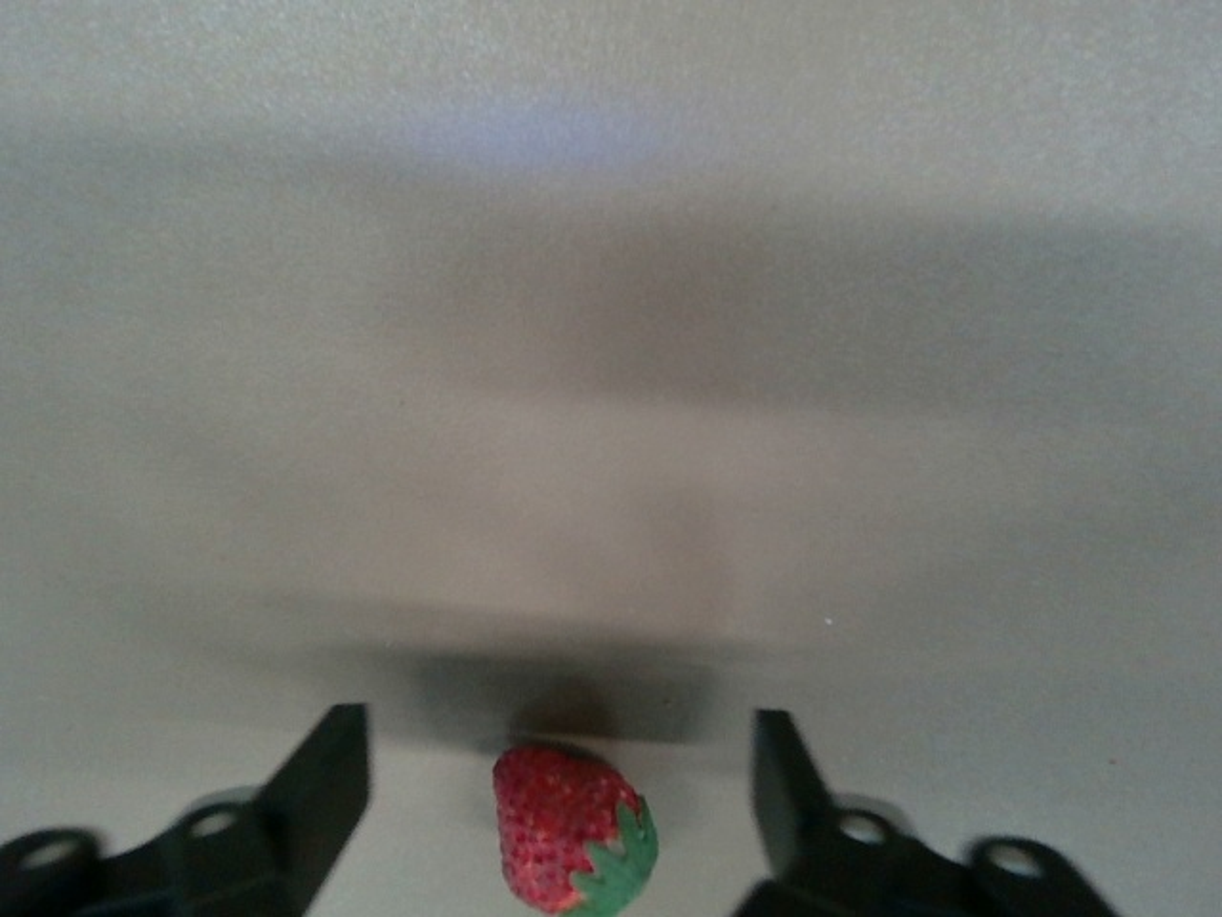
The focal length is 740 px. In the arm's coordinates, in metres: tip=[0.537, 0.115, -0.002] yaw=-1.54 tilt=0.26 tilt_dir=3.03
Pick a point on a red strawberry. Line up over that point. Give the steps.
Red strawberry: at (579, 839)
Where the gripper would land: (567, 725)
Offset right in the image ≈ 0.004 m
Offset up in the image ≈ -0.011 m
Image right, in the arm's axes = (cos(yaw), sin(yaw)) = (cos(-1.54), sin(-1.54)) = (0.031, -1.000)
Image up, in the arm's axes = (-sin(yaw), cos(yaw)) = (1.000, 0.031)
Move = offset right × image right + offset up × image up = 0.004 × (0.031, -1.000) + (-0.011) × (1.000, 0.031) = (-0.011, -0.004) m
New position = tip + move = (0.537, 0.115) + (-0.011, -0.004) = (0.526, 0.111) m
Length of the move = √((-0.011)² + (-0.004)²) = 0.012 m
Lined up before moving (within 0.02 m)? 0.012 < 0.02, so yes
